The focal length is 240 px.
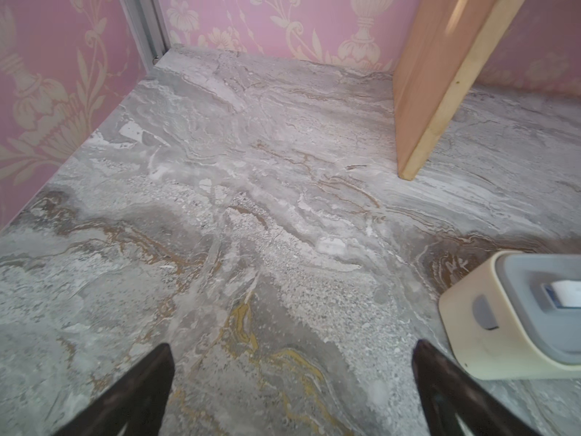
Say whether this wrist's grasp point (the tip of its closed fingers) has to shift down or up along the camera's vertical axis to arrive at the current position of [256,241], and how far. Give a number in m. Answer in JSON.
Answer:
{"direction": "up", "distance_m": 0.032}

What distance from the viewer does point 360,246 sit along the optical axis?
0.198 metres

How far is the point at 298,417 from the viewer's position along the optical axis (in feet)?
0.447

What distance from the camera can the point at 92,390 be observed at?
0.452 ft

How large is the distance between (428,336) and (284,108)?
260 mm

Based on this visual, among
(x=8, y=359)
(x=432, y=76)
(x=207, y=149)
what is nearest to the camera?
(x=8, y=359)

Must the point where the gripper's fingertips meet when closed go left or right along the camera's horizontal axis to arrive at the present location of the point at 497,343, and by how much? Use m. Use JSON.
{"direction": "right", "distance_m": 0.105}

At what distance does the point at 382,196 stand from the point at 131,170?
0.770ft

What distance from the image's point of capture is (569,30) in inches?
12.68

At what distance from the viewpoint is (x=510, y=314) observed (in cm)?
11.7

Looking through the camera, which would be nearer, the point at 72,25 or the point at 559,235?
the point at 559,235

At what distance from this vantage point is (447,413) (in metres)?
0.080

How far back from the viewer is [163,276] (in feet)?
0.575

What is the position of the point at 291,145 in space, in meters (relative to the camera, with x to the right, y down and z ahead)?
(0.001, -0.072, 0.260)

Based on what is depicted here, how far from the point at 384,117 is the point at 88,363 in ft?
1.116

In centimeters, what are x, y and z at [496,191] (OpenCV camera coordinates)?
(20.7, -2.5, 24.2)

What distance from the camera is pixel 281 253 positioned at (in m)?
0.190

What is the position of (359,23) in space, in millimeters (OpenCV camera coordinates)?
(99, -260, 344)

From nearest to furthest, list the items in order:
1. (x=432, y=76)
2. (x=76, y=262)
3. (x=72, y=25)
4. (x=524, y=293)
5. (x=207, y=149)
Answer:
(x=524, y=293), (x=76, y=262), (x=432, y=76), (x=207, y=149), (x=72, y=25)

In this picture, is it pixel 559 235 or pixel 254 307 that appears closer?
pixel 254 307

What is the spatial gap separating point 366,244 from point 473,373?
0.098m

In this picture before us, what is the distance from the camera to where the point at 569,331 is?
0.109m

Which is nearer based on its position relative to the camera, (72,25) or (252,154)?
(252,154)

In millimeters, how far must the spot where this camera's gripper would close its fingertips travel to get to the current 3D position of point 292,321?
69

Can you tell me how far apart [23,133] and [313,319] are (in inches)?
12.69

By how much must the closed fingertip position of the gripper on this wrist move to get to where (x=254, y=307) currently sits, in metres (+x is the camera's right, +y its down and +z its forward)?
(-0.026, 0.008, 0.071)

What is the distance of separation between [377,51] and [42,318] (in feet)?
1.513
